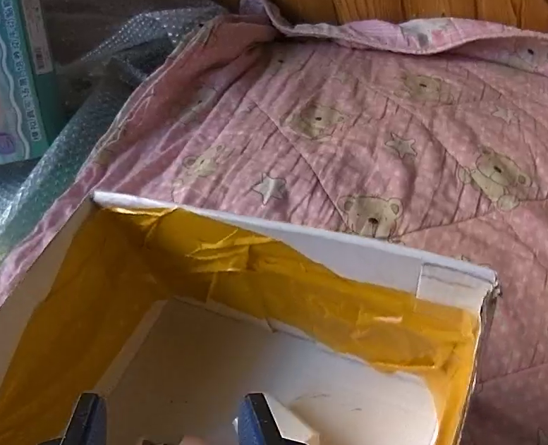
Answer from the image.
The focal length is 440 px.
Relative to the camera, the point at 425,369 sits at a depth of 23.0 cm.
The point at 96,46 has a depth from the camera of 50.0 cm.
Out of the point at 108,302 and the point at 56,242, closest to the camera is the point at 56,242.
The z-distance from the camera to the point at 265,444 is 8.9 cm.
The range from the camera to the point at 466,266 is 16.0 cm.
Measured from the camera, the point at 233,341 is 29.1 cm away.
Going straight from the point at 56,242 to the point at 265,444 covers 18.8 cm.
